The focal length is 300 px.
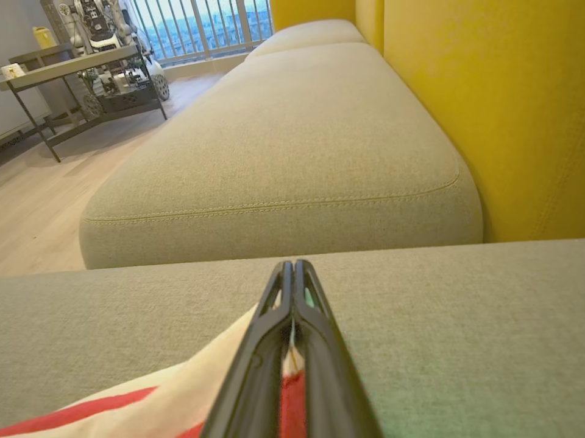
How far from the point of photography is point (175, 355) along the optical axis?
13.7 centimetres

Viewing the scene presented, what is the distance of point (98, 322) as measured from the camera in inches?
6.55

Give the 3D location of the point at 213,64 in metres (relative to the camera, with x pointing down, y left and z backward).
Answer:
(-1.693, 0.866, -3.409)

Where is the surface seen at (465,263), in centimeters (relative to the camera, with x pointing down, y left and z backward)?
(2.4, -9.3, -16.1)

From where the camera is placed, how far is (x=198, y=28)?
10.986ft

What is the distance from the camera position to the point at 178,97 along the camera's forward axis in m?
2.615

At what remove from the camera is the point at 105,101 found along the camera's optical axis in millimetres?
2379

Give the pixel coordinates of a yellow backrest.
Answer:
(539, 109)

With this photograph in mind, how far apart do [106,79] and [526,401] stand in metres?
3.094

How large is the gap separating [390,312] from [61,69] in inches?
81.41

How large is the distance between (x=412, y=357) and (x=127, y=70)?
307.9 cm

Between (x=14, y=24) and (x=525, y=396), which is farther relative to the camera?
(x=14, y=24)

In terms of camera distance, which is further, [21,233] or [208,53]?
[208,53]

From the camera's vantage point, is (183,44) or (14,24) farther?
(183,44)

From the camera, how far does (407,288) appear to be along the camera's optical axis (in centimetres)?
15.2

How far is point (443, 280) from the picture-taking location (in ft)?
0.500

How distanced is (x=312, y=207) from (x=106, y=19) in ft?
8.977

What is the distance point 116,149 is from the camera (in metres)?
1.741
